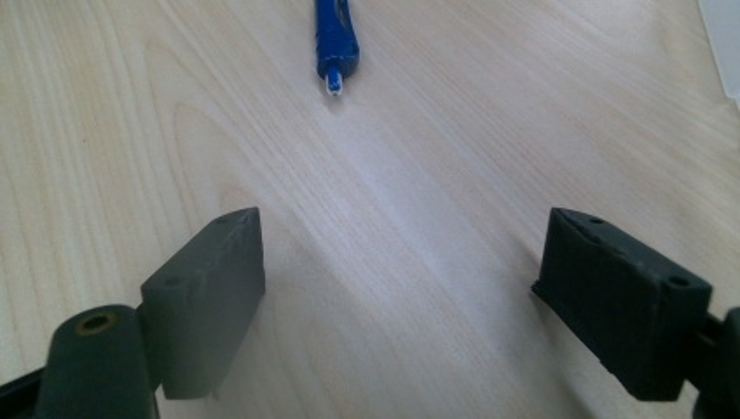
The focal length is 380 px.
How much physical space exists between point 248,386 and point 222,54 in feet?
0.404

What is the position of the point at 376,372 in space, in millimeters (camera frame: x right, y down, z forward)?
(2, 40, 93)

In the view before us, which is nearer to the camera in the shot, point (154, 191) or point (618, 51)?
point (154, 191)

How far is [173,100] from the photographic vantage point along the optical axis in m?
0.138

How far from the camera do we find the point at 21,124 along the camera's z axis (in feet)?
0.436

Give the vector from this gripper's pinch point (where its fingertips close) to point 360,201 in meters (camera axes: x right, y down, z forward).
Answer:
(-0.012, -0.009, 0.004)

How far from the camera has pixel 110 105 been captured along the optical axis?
0.450 ft

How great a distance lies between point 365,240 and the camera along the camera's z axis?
4.35 inches

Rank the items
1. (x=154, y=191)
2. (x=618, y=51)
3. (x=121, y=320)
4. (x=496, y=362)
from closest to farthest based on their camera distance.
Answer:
(x=121, y=320)
(x=496, y=362)
(x=154, y=191)
(x=618, y=51)

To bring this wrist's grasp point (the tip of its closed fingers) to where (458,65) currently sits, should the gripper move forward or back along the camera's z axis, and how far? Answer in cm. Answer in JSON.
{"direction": "forward", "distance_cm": 3.4}

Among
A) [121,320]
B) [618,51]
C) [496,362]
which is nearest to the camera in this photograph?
[121,320]

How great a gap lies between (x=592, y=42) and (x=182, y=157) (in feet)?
0.535

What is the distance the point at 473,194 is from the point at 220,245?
77 millimetres

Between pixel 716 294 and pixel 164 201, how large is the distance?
6.32 inches

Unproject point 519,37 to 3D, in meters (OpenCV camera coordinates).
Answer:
(0.061, -0.070, 0.154)

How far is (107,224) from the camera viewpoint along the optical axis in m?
0.114

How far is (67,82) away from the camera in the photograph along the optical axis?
5.63 inches

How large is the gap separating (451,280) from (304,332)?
0.042 meters

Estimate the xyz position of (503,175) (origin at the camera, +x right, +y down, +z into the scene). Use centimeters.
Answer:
(4.3, -1.1, 12.1)

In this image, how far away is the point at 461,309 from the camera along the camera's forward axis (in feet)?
0.330

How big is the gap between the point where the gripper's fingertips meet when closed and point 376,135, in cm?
3.7

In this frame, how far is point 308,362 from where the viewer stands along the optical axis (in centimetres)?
9.4

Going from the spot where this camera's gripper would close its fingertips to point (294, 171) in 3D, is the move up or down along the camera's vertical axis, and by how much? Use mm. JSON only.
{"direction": "up", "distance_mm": 18}

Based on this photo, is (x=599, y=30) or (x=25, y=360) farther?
(x=599, y=30)

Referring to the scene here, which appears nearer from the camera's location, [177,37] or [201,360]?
[201,360]

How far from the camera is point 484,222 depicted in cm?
11.3

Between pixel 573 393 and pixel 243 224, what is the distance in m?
0.087
